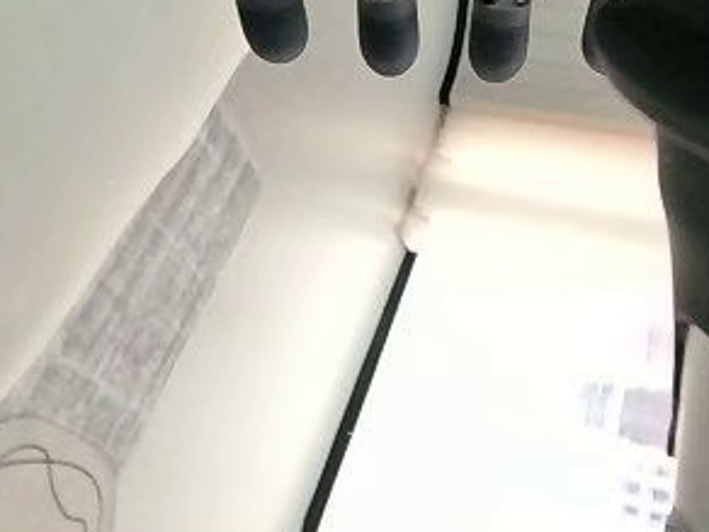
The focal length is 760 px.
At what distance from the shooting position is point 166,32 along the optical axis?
1.484 feet

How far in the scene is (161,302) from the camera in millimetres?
1280

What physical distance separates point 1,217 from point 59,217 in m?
0.036

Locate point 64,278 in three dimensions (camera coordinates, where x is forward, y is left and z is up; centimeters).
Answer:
(47.7, 17.0, -0.7)

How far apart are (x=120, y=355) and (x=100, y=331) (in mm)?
66

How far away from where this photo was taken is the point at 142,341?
49.39 inches

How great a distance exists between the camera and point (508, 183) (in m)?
2.435

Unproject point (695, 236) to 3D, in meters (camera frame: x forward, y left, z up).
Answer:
(0.058, -0.028, 0.002)

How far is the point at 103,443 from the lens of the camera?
1221 millimetres

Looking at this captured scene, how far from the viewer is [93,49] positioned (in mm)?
406

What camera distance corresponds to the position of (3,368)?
1.618 ft

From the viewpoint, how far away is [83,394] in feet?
3.795

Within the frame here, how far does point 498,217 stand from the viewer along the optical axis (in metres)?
2.374

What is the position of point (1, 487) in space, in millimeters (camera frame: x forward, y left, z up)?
(1044, 443, -282)
